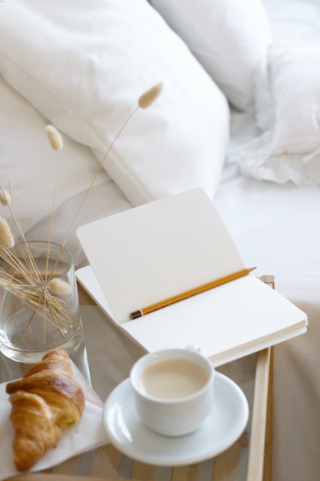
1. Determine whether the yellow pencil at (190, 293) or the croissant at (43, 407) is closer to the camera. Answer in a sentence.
The croissant is the nearer one.
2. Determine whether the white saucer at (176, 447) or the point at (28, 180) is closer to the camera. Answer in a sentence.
The white saucer at (176, 447) is the nearer one.
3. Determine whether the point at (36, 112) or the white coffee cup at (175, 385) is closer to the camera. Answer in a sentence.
The white coffee cup at (175, 385) is the nearer one.
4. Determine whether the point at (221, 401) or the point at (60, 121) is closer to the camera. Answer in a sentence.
The point at (221, 401) is the nearer one.
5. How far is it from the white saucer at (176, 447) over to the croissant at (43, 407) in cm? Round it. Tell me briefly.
approx 13 cm
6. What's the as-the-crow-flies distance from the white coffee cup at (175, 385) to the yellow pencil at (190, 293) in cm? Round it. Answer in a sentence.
The distance is about 22 cm.
